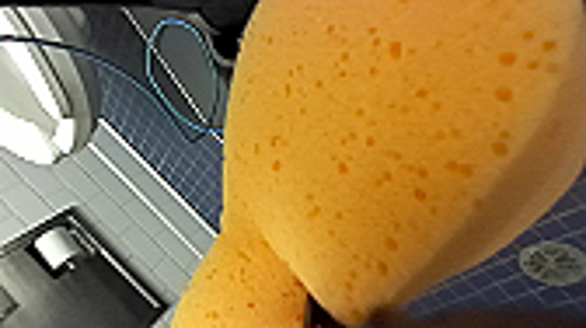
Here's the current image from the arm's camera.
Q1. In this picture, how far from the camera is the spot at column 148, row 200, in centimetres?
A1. around 103.1 cm

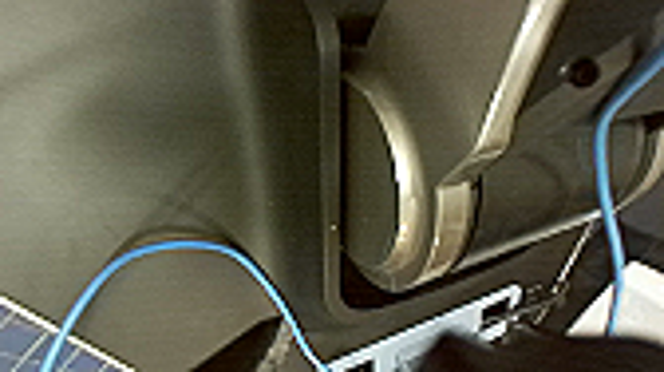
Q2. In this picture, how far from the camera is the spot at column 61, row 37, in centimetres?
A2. around 14.6 cm

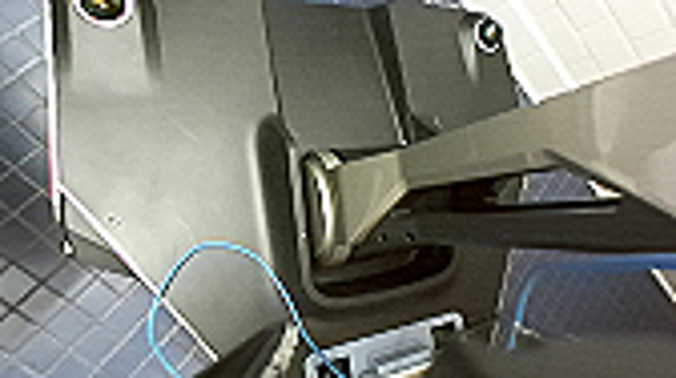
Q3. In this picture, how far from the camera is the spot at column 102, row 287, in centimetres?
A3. around 60.5 cm

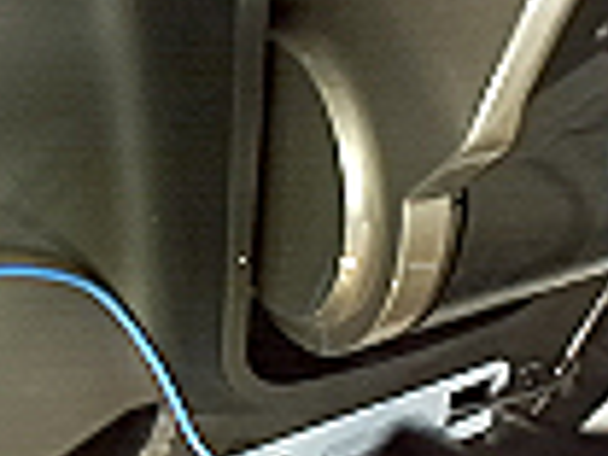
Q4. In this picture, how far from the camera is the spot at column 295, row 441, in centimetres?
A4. around 28.6 cm

